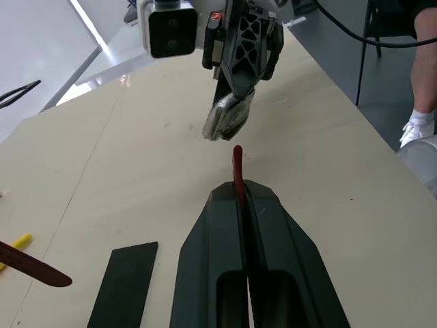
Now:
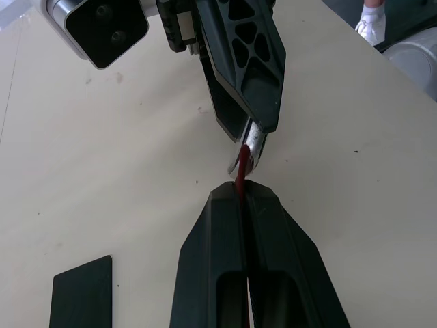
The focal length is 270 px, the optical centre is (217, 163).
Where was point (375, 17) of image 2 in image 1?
[423, 121]
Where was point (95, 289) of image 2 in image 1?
[141, 262]
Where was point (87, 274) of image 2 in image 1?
[137, 252]
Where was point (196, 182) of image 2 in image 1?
hidden
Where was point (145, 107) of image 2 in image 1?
[205, 148]
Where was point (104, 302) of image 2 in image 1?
[146, 271]
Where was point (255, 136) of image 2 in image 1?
moved
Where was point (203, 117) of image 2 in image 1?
[247, 161]
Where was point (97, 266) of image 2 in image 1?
[145, 247]
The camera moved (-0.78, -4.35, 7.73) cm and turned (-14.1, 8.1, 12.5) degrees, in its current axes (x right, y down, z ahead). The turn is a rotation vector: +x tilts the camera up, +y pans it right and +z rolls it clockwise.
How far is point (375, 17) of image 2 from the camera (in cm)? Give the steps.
Same point in image 1: (423, 121)
Lens distortion: too large to triangulate
Estimated depth ≈ 98.9 cm
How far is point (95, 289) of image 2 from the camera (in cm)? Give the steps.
Same point in image 1: (141, 262)
Lens distortion: small
With the camera's turn undone = (141, 262) rotated by (14.1, -8.1, -12.5) degrees = (121, 212)
Disparity in y = 212 − 289 = -77 px
Pixels from centre = 212 − 163 = 49 px
Depth = (focal length × move down − pixels from centre × move ahead) / disparity = (270 × (-4.35) − 49 × 7.73) / (-77) = (-1174.5 − 378.77) / (-77) = -1553.27 / (-77) = 20.2 cm
